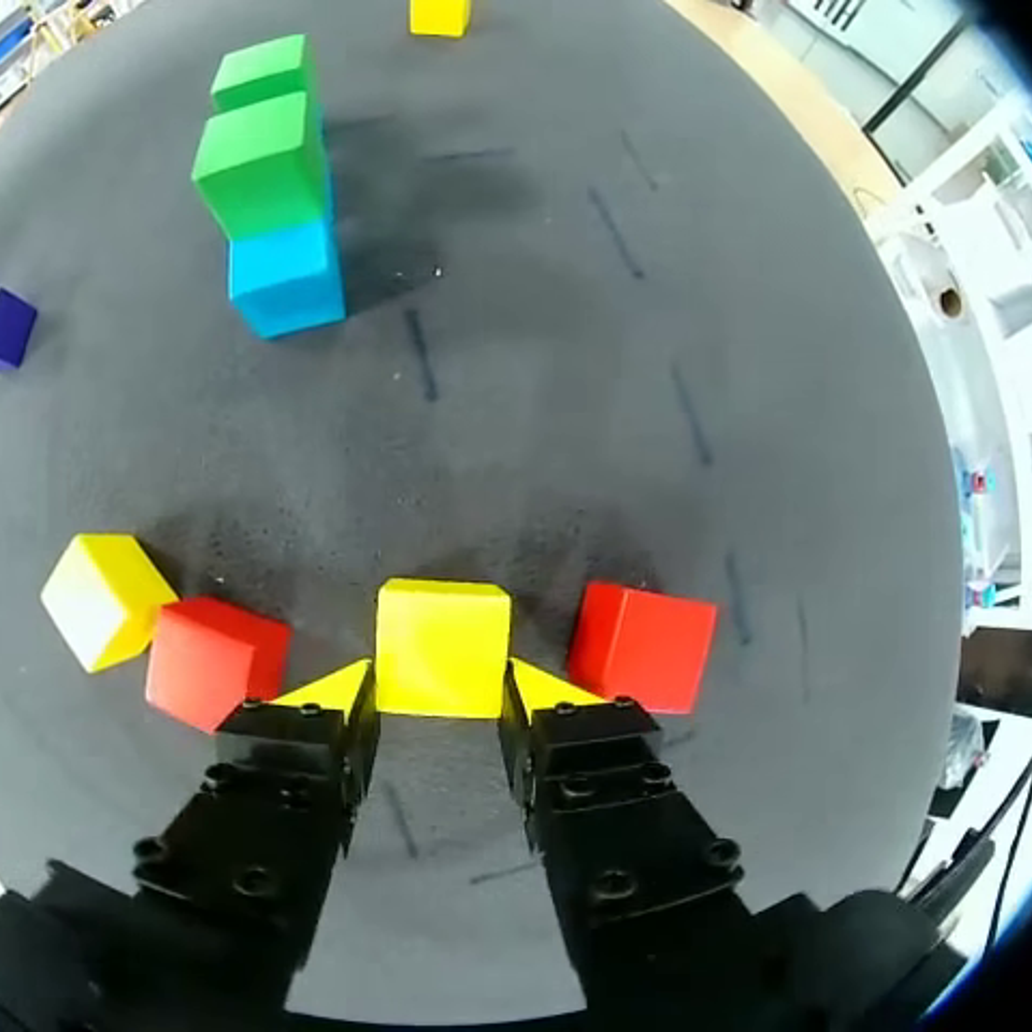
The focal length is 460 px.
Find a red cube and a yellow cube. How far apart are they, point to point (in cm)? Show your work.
Red cube: at (639, 646), depth ~ 9.8 cm
Yellow cube: at (443, 628), depth ~ 9.8 cm
Gap in the image plane ~ 4.7 cm
Depth gap = 9.8 - 9.8 = 0.0 cm
Straight-line distance = sqrt(gap in the image plane**2 + depth gap**2) = sqrt(4.7**2 + 0.0**2) = 4.7 cm
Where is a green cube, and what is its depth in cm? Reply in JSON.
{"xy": [261, 151], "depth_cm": 7.7}
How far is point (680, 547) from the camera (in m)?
0.132
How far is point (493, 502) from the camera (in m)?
0.131
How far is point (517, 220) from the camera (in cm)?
14.1
